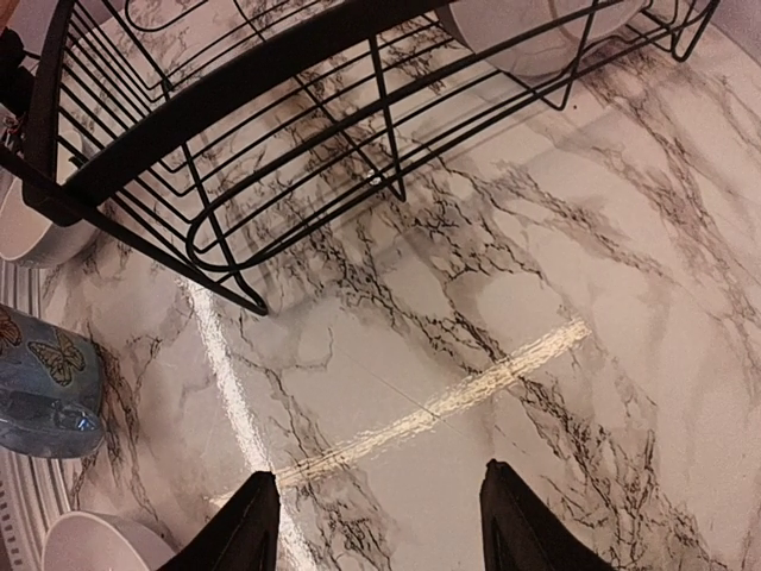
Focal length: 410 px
Relative to the point where the closed fingertips meet, find the position of the grey butterfly mug along the camera axes x right, y down, z forward. Give the answer in centimeters.
(-20.0, 0.2, 10.2)

